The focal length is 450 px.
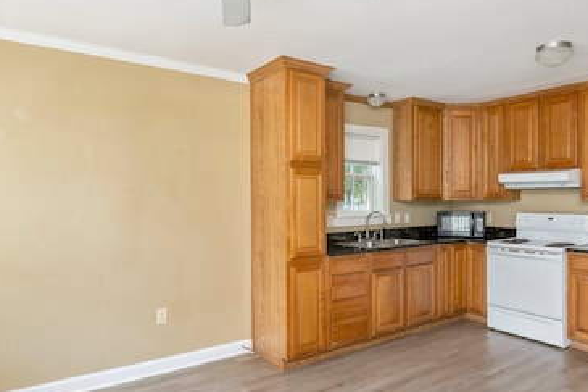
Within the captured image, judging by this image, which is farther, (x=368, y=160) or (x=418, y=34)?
(x=368, y=160)

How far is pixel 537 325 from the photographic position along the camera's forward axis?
13.3 feet

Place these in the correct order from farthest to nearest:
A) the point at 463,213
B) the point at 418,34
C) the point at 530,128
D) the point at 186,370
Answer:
the point at 463,213 → the point at 530,128 → the point at 186,370 → the point at 418,34

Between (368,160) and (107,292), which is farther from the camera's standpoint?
(368,160)

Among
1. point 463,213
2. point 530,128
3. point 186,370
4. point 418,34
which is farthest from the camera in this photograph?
point 463,213

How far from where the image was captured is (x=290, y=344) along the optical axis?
3.61m

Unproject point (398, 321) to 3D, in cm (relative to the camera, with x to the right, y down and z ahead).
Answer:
(102, 120, 428)

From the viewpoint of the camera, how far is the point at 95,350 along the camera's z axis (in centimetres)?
341

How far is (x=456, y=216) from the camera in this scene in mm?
5289

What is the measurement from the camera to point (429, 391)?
316 cm

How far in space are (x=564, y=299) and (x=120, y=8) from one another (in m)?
4.19

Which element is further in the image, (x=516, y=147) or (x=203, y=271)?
(x=516, y=147)

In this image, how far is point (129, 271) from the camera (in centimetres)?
352

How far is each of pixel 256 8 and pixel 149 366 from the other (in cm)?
274

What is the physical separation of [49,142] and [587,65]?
13.7 feet

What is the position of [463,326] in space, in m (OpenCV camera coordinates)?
(1.79, 1.37, 4.64)

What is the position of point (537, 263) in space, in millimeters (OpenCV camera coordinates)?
(2290, 632, 4055)

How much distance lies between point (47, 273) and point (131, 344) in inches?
31.6

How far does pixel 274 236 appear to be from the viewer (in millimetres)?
3721

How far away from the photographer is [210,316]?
387 centimetres

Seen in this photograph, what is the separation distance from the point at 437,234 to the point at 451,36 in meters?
2.95

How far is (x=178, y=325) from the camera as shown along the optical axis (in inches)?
147

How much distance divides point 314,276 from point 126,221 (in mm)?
1536
